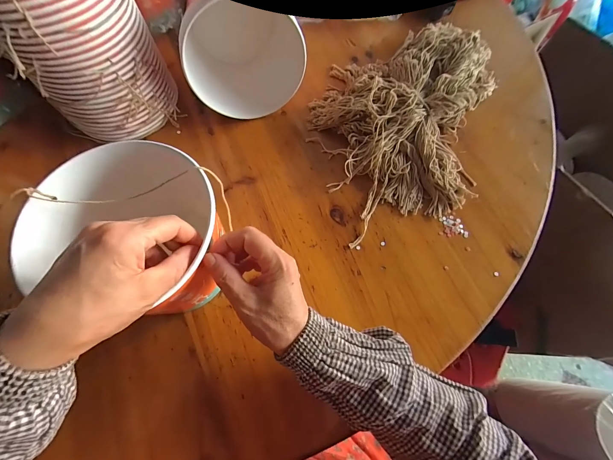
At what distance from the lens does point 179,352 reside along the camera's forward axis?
317 mm

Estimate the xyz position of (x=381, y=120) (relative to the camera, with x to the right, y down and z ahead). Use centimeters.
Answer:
(10.9, -15.9, 39.5)

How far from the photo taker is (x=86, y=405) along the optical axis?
0.295 meters

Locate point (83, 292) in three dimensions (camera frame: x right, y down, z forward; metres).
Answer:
(-0.130, 0.036, 0.159)

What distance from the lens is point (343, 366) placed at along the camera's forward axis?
232 mm

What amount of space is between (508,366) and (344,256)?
1063 millimetres

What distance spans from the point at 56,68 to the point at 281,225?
12.50 inches

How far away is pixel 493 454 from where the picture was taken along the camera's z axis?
23.1 cm

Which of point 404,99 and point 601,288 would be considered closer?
point 404,99

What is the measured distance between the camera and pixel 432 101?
41.5 centimetres

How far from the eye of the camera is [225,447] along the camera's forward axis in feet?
0.920

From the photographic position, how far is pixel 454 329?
333 mm

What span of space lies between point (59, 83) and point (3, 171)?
0.669 feet

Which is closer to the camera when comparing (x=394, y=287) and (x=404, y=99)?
(x=394, y=287)

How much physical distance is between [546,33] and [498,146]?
54.2 centimetres

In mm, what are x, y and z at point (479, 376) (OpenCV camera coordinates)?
(357, 301, 561)

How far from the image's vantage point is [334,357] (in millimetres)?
233

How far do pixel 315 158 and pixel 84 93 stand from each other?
1.009 feet

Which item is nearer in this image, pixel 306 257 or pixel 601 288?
pixel 306 257

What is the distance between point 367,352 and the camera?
256 mm

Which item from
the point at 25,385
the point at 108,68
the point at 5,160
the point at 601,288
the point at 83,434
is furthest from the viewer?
the point at 601,288

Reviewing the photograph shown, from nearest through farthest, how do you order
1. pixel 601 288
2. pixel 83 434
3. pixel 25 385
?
pixel 25 385
pixel 83 434
pixel 601 288

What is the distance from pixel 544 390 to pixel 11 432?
3.317 ft
